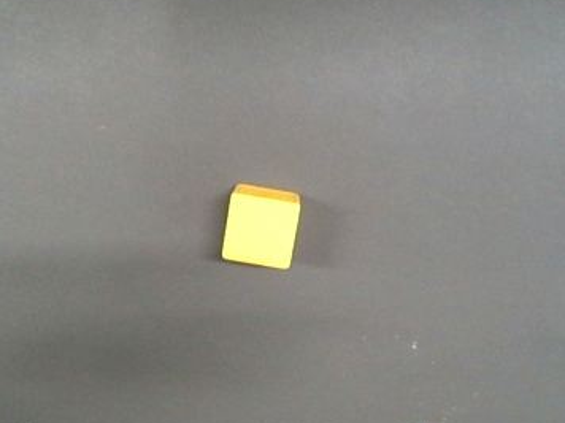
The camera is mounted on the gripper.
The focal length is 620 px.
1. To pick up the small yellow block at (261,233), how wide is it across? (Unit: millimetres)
Close to 49 mm.
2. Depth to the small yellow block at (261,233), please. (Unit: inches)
The small yellow block at (261,233) sits about 17.5 in away.
